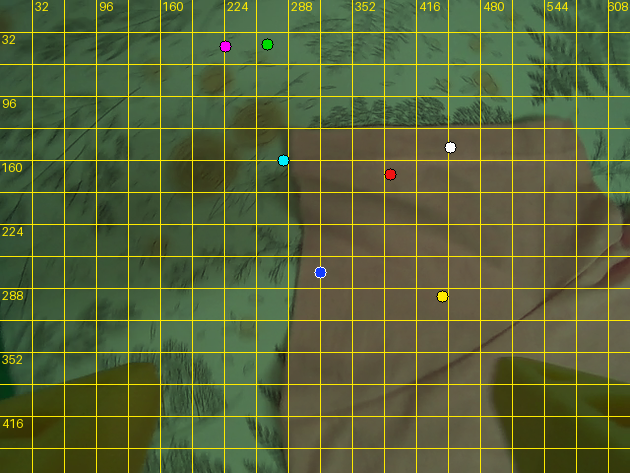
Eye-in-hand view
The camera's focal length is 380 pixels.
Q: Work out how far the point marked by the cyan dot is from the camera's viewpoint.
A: 9 inches
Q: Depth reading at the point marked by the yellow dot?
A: 8 inches
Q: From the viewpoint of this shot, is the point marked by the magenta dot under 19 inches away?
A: Yep
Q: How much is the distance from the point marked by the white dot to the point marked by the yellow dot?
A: 3 inches
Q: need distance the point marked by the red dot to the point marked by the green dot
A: 4 inches
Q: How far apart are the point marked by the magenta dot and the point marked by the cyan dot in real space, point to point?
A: 3 inches
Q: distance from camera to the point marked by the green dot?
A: 9 inches
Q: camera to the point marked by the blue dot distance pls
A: 8 inches
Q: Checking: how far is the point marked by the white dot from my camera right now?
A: 9 inches
